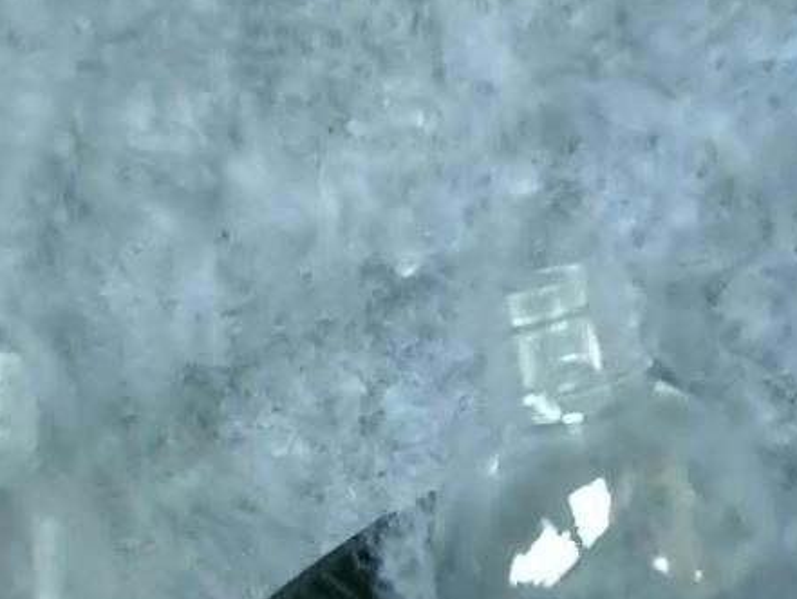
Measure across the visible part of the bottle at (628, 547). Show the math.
Real size ~ 4.7 cm
Endpoints: (440, 565), (776, 534)
Size in the image = sqrt((776 - 440)**2 + (565 - 534)**2) = 337 px
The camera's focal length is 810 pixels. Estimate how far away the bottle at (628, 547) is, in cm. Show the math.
Distance = focal length * real size / size in the image = 810 * 4.7 / 337 = 11.3 cm
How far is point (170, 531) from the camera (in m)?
0.128
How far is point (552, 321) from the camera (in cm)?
11.2
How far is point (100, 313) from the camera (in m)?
0.118
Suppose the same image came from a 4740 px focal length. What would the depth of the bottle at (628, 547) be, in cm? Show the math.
Distance = focal length * real size / size in the image = 4740 * 4.7 / 337 = 66.1 cm
